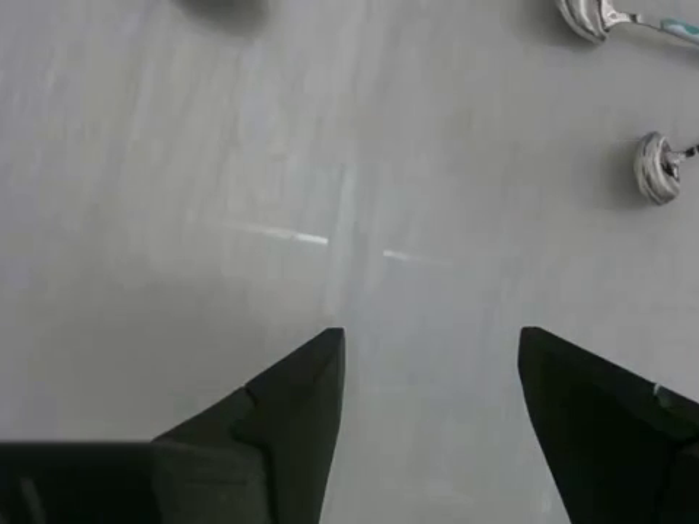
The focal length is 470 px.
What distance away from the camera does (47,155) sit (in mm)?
163

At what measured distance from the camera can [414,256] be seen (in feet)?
0.640

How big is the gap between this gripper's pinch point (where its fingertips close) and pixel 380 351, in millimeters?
82

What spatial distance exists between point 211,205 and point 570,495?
0.473ft

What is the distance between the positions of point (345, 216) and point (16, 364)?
0.392ft

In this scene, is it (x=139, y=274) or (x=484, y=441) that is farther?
(x=484, y=441)

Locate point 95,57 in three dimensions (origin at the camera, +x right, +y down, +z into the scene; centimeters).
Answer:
(-8.7, -7.1, 16.9)

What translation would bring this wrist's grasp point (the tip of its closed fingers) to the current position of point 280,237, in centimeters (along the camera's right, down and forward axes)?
(-4.5, -2.8, 7.3)

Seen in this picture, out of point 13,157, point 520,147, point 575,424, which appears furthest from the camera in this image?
point 520,147

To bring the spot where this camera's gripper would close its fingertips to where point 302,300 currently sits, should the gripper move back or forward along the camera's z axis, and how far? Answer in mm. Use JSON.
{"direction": "forward", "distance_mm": 73}

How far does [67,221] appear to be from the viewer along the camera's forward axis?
16.2cm

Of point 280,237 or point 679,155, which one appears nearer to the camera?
point 280,237

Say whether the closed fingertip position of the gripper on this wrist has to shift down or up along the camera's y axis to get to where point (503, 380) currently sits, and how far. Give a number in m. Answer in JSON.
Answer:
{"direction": "down", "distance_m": 0.033}

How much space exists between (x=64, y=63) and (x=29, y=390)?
0.356 feet

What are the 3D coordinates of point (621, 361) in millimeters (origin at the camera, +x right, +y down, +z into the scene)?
(133, 49, 219)

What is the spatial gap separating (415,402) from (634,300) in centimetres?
12.7

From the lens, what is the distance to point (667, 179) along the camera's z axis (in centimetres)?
22.0

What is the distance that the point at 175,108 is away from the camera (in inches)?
6.89

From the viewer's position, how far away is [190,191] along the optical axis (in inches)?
6.84

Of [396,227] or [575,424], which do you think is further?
[396,227]

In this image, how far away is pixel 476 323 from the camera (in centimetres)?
20.0

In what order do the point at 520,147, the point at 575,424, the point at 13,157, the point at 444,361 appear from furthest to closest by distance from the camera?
1. the point at 520,147
2. the point at 444,361
3. the point at 13,157
4. the point at 575,424

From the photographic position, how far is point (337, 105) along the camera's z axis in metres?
0.192

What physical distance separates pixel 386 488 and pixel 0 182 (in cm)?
17.2

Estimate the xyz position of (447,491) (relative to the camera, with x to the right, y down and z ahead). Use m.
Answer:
(0.041, 0.094, 0.189)

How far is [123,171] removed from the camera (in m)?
0.168

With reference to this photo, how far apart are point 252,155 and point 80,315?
3.15 inches
